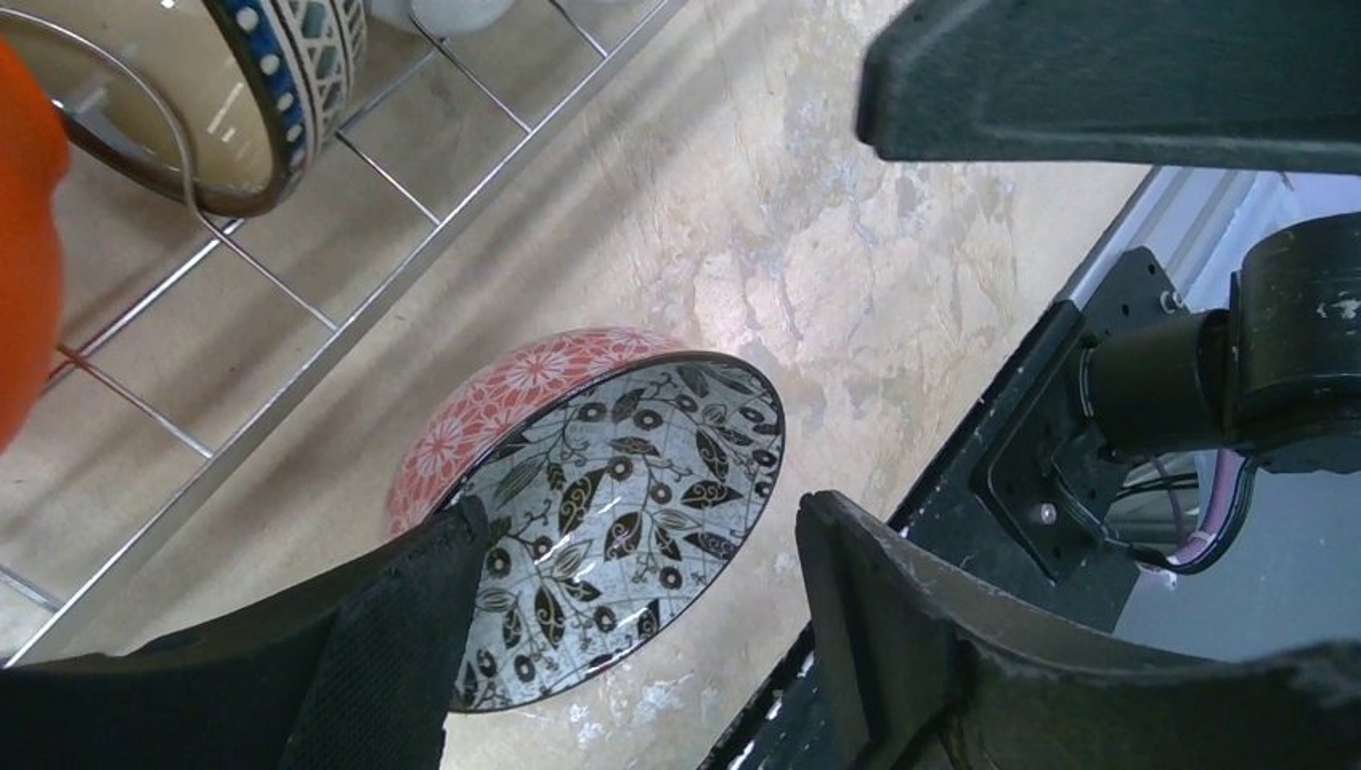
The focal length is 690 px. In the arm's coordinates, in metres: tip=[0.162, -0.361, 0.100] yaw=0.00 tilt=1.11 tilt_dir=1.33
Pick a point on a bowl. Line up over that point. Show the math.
Bowl: at (636, 504)
Spot straight below the gripper: (566, 518)
Offset right in the picture: about 0.019 m
Offset up in the picture: about 0.005 m
Picture right, in the arm's axes = (cos(yaw), sin(yaw)) = (cos(0.00), sin(0.00)) = (1.000, 0.000)
Picture up, in the arm's axes = (-sin(yaw), cos(yaw)) = (0.000, 1.000)
Move = offset right * picture right + offset up * picture up = 0.019 * (1.000, 0.000) + 0.005 * (0.000, 1.000) = (0.019, 0.005) m
Target = tip + move = (0.162, -0.361) + (0.019, 0.005) = (0.181, -0.356) m
Distance to move = sqrt(0.019^2 + 0.005^2) = 0.01965 m
Lined up to begin with (within 0.02 m)? 0.01965 < 0.02, so yes
